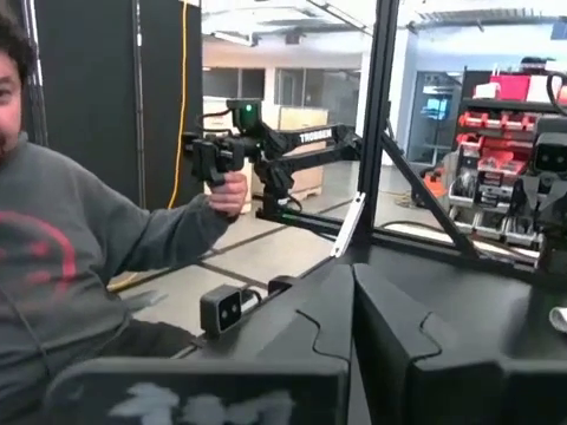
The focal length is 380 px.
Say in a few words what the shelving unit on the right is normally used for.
Storing tools and supplies
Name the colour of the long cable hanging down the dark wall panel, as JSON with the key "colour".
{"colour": "yellow"}
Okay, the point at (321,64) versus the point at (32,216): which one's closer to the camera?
point at (32,216)
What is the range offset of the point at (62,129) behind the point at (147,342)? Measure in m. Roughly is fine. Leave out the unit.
1.2
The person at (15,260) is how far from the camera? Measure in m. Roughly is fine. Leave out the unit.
0.6
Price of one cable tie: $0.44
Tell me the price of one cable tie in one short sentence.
One cable tie costs $0.44.
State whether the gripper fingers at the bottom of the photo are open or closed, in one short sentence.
The gripper fingers are closed.
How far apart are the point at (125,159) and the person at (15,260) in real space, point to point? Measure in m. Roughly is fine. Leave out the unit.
1.9
